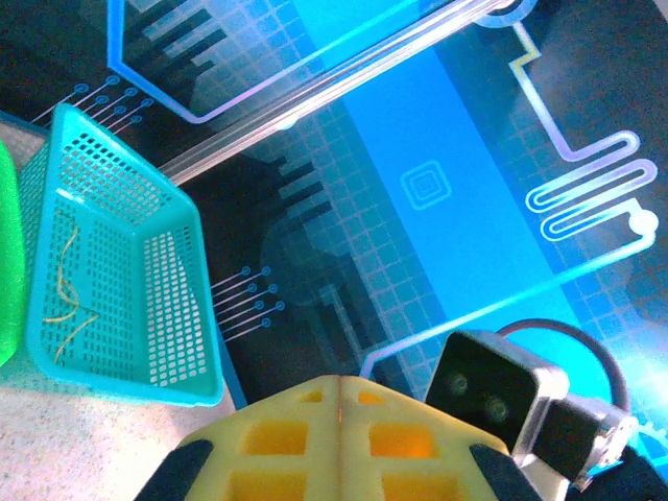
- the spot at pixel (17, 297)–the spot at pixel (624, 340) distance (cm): 78.9
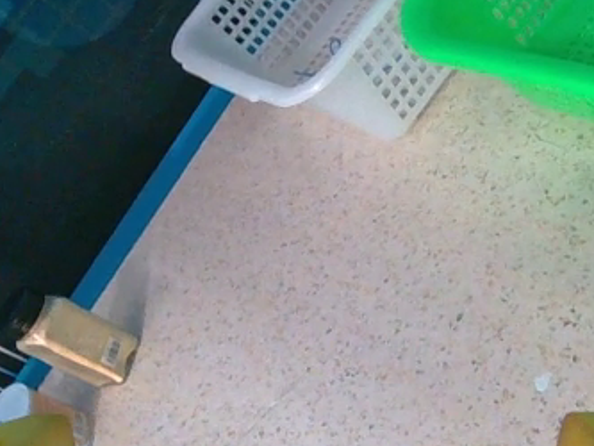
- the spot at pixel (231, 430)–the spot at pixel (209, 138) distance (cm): 33.3
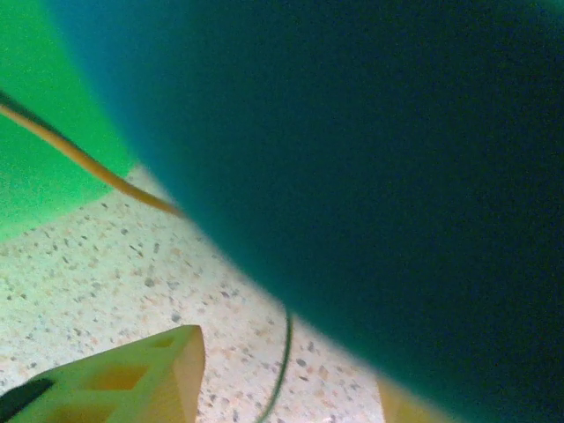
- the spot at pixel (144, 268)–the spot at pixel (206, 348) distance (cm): 3.9
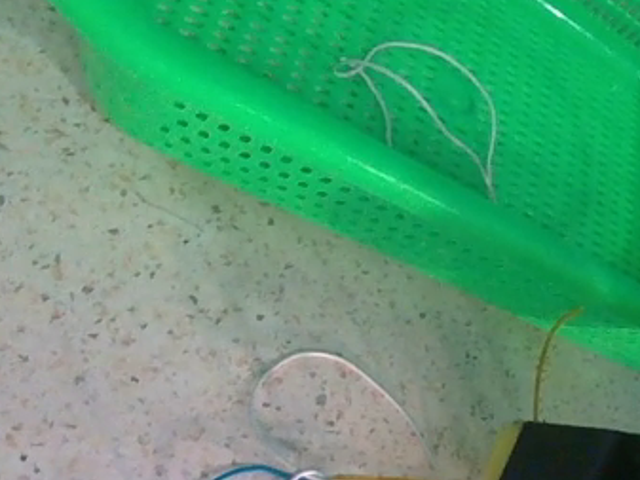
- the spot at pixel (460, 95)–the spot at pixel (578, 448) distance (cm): 20.3
